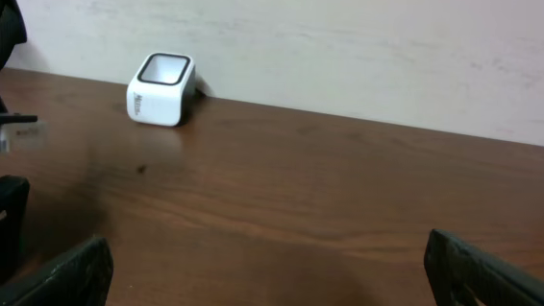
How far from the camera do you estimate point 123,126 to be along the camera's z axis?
0.48 meters

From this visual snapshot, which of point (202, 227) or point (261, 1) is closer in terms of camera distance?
point (202, 227)

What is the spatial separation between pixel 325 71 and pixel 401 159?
20.6 centimetres

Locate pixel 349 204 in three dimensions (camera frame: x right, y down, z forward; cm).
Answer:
(9.3, 6.3, 38.1)

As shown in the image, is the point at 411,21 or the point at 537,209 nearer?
the point at 537,209

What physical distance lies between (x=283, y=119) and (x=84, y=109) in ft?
1.12

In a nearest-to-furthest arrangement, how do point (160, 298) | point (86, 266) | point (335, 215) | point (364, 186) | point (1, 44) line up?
point (86, 266)
point (1, 44)
point (160, 298)
point (335, 215)
point (364, 186)

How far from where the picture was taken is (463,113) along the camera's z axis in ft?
1.90

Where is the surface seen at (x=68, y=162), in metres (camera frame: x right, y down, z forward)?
(-0.261, 0.012, 0.390)

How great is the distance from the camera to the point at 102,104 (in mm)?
544

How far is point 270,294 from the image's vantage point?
10.46 inches

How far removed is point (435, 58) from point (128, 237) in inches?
21.20

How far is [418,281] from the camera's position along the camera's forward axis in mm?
296

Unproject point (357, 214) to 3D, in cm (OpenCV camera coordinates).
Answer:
(9.9, 7.2, 36.7)

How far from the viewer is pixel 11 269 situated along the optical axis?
0.22 metres

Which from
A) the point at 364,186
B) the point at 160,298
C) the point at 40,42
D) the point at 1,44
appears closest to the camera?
the point at 1,44

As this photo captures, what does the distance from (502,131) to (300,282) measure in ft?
1.73

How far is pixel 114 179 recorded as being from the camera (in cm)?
37.1

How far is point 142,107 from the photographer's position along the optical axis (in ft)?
1.58

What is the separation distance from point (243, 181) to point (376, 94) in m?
0.33

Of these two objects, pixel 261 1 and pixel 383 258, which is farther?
pixel 261 1

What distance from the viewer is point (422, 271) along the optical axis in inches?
12.05

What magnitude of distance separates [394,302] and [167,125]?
1.297ft
